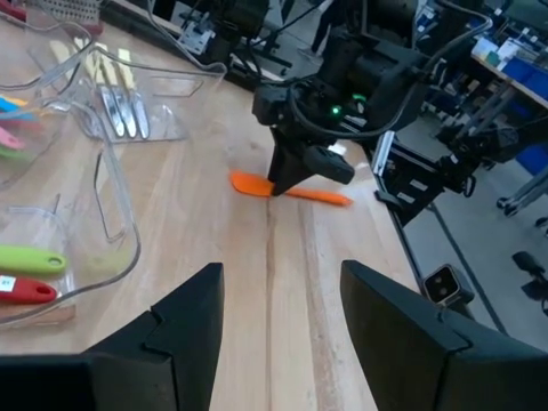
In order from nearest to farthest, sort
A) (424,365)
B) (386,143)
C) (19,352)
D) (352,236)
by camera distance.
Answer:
1. (424,365)
2. (19,352)
3. (352,236)
4. (386,143)

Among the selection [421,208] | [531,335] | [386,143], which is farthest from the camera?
[531,335]

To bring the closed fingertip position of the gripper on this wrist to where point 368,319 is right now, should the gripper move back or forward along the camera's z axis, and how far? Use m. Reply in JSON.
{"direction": "back", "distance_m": 0.023}

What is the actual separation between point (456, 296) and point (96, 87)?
0.53m

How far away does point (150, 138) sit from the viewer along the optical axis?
455mm

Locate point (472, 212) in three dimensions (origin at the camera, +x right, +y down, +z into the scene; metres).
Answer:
(1.628, 0.062, 3.175)

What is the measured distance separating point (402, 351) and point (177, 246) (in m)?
0.30

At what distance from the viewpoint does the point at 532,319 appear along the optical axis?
232.8cm

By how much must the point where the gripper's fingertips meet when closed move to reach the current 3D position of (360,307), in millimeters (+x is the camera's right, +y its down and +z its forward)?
(19, 5, -19)

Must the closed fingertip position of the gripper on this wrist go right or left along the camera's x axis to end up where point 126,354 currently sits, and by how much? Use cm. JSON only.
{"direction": "left", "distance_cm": 2.5}

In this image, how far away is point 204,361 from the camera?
7.9 centimetres

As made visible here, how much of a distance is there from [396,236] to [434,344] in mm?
538

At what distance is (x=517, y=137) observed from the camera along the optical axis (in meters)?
0.75

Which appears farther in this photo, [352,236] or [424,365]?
[352,236]

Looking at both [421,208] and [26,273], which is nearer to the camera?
[26,273]

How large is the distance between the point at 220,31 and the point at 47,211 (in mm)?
520

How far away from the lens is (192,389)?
2.75 inches

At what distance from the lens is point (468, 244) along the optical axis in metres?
2.68

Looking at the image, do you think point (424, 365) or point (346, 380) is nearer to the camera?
point (424, 365)

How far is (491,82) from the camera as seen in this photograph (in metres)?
3.98

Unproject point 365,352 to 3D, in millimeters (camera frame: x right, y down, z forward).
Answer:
(22, 35, 89)

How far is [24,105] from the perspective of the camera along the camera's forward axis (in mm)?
374

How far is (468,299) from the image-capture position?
45.2 centimetres

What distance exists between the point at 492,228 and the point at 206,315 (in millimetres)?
3536

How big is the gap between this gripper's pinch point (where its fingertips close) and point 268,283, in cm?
27.2

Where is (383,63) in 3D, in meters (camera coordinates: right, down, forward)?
(0.109, -0.143, 0.381)

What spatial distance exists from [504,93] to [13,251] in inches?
173.11
